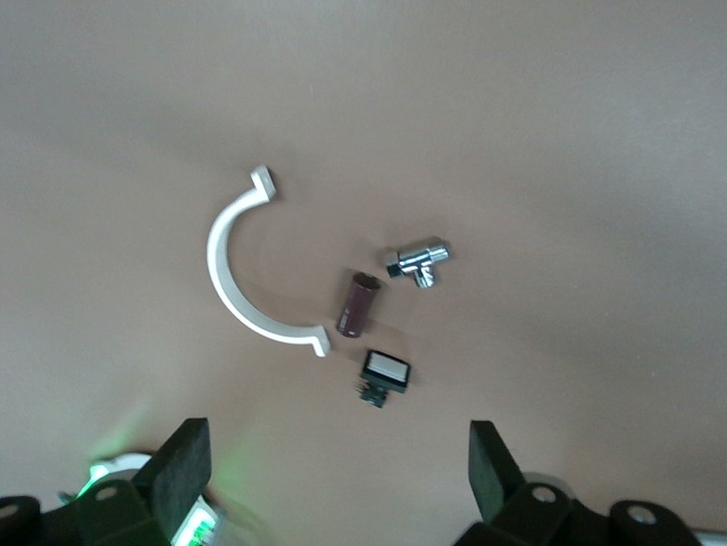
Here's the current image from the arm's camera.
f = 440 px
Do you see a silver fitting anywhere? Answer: Yes
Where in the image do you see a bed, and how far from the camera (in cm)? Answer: This photo doesn't show any bed.
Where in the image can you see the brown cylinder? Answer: [360, 305]
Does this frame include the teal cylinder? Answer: No
